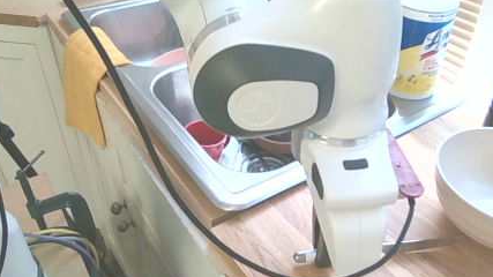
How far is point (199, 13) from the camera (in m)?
0.405
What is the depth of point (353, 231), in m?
0.388
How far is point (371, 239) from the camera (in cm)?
39.2
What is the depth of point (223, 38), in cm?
34.3
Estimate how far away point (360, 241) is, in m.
0.392
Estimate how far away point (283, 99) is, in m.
0.342
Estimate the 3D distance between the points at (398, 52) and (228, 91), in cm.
14.4
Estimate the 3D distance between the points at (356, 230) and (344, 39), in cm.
16.1
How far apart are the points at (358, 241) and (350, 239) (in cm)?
0.8
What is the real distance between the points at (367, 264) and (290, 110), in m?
0.165
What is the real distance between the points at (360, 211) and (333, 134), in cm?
7.0
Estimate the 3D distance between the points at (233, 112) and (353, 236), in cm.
15.1
